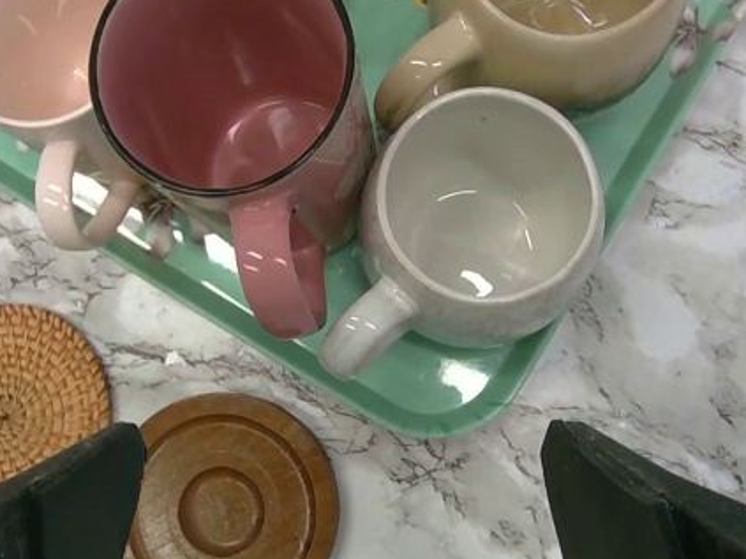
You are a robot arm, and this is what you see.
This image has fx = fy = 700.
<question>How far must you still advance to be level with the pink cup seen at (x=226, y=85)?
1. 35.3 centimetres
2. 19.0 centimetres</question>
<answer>2.</answer>
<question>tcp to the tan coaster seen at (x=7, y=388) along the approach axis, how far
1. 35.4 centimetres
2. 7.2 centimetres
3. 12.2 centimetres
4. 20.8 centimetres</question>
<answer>3.</answer>
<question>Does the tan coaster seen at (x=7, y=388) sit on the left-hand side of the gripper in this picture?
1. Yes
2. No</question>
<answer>1.</answer>
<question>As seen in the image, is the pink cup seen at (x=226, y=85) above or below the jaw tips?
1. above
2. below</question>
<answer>1.</answer>
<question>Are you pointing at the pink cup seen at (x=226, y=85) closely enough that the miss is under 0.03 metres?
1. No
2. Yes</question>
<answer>1.</answer>
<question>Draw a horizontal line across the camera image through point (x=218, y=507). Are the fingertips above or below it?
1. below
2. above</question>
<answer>2.</answer>
